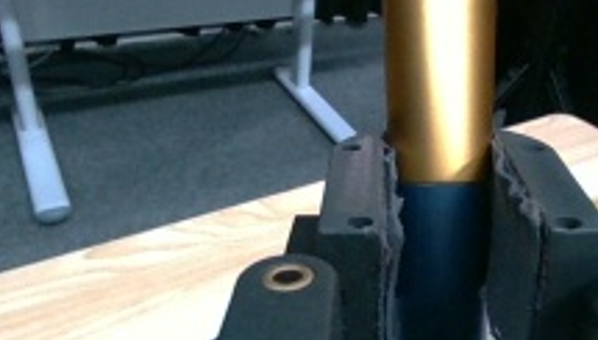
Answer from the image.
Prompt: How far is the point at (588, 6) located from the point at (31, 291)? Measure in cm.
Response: approximately 133.2 centimeters

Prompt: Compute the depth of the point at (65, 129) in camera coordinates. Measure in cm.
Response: approximately 169.2 centimeters

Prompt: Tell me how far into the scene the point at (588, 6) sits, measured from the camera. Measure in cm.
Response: approximately 132.1 centimeters

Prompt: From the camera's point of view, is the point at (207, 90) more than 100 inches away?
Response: no

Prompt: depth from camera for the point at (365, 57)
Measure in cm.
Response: approximately 222.2 centimeters

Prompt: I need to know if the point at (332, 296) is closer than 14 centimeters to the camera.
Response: yes

